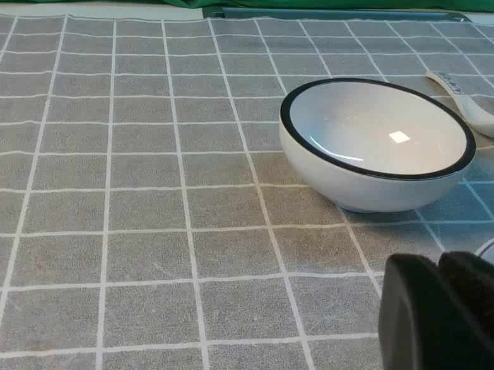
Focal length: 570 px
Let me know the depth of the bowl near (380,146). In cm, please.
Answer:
36.7 cm
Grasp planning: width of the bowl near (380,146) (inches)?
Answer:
4.3 in
